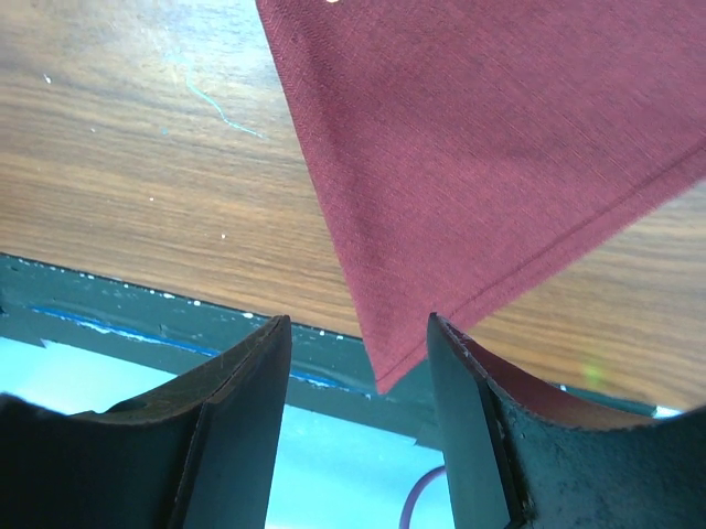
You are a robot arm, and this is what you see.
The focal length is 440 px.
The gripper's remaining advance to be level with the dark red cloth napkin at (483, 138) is 3.4 inches.
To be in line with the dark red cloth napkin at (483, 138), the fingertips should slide 2.2 inches to the right.
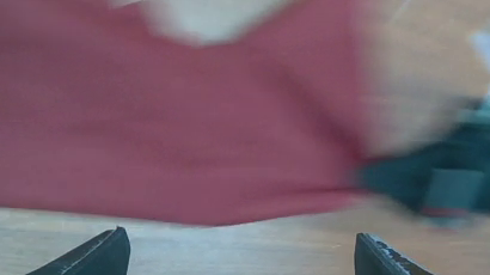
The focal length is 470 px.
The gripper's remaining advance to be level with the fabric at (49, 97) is 7.1 inches.
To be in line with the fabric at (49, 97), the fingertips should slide 5.8 inches to the left.
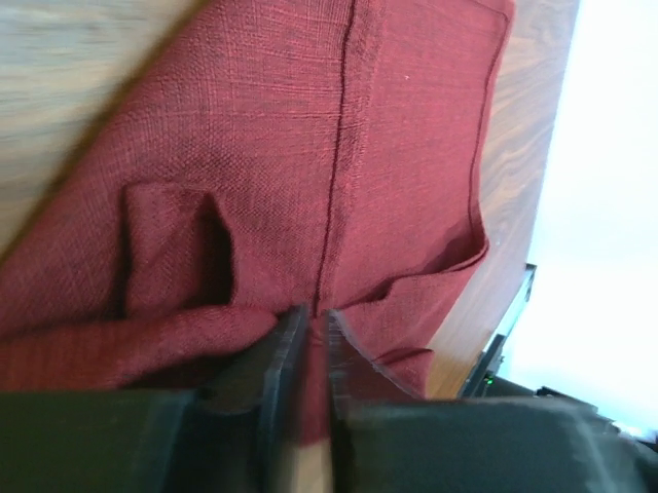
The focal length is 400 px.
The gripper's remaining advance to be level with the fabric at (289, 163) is 1.1 inches.
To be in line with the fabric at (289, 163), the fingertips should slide 0.3 inches to the left.
